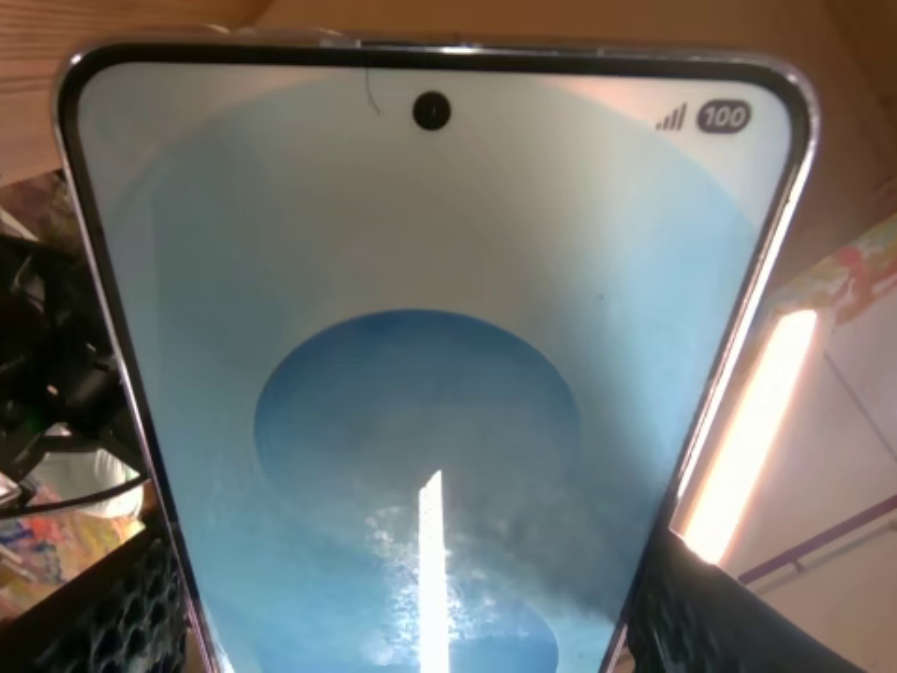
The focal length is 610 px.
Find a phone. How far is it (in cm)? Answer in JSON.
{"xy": [432, 242], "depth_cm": 6.1}
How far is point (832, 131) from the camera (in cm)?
79.0
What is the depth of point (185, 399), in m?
0.072
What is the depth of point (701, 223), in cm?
6.1
